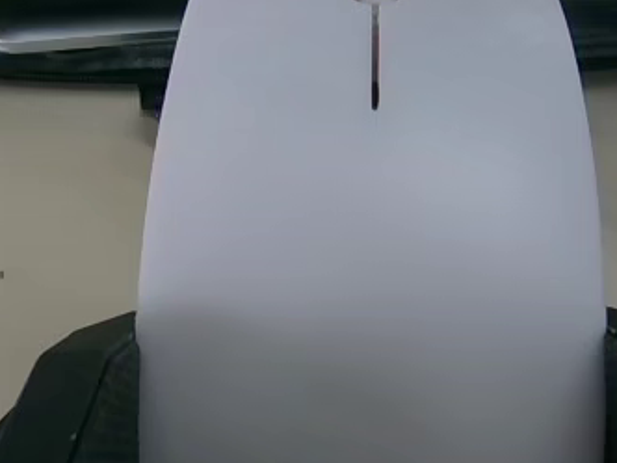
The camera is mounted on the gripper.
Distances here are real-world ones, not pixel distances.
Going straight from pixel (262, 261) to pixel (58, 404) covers 2.7 cm.
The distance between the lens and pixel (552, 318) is 8.1 cm.
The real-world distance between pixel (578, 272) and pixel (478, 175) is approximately 1.6 cm.
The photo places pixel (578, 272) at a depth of 8.5 cm.
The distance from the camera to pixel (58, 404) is 6.9 cm.
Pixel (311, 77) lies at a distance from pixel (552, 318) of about 4.3 cm.
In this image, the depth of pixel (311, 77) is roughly 9.7 cm.
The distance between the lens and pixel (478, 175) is 8.8 cm.
